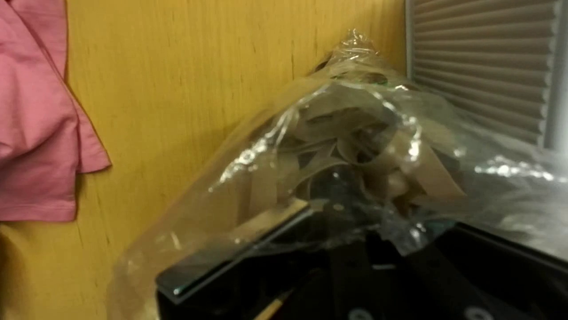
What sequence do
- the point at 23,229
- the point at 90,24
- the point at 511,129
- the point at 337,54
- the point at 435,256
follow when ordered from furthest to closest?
the point at 23,229
the point at 90,24
the point at 337,54
the point at 511,129
the point at 435,256

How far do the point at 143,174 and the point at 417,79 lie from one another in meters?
0.26

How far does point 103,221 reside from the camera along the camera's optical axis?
346 mm

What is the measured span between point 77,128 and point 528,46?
344 millimetres

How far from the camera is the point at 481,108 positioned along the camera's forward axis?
16.1cm

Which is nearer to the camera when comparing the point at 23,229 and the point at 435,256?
the point at 435,256

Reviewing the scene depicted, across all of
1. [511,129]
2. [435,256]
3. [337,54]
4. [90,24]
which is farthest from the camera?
[90,24]

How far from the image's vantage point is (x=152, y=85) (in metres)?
0.30

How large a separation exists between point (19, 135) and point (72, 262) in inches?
6.51

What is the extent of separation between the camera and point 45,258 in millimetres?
369

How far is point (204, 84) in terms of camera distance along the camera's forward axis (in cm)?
29.3

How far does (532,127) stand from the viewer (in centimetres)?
12.7

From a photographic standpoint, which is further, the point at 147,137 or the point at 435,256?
the point at 147,137

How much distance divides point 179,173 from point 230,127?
7.1 cm

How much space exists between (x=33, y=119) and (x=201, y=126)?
142 mm

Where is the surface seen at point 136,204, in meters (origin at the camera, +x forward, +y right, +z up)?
(0.337, -0.153, -0.046)

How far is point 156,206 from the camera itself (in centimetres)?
33.6

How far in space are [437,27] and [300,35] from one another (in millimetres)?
109

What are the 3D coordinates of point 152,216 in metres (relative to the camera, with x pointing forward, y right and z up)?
(0.340, -0.136, -0.059)

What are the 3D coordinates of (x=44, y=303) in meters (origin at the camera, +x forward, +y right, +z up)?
(0.390, -0.287, -0.172)

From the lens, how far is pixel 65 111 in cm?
29.8

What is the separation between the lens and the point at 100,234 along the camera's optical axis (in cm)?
35.2

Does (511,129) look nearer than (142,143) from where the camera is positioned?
Yes
